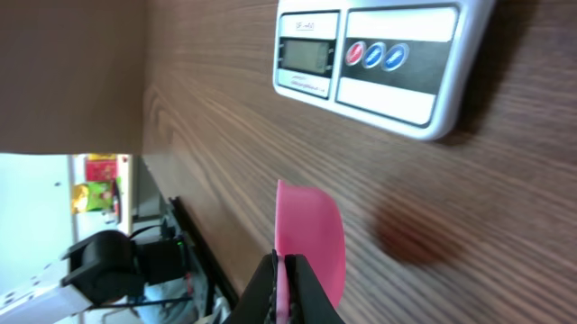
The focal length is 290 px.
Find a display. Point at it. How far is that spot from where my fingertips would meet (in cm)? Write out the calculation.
Where the fingertips would meet: at (284, 268), depth ~ 9.5 cm
Display: at (305, 55), depth ~ 21.1 cm
Forward = object depth - fingertip depth = 21.1 - 9.5 = 11.6 cm
Right of the fingertips ~ 1.4 cm
Down from the fingertips ~ -11.2 cm
Straight-line distance = sqrt(forward**2 + right**2 + down**2) = sqrt(11.6**2 + 1.4**2 + (-11.2)**2) = 16.2 cm
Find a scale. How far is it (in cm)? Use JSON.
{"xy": [375, 55], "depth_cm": 16.1}
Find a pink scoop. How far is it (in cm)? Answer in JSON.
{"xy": [309, 234], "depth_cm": 13.4}
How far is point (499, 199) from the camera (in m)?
0.132
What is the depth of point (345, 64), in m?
0.180
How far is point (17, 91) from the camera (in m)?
0.696
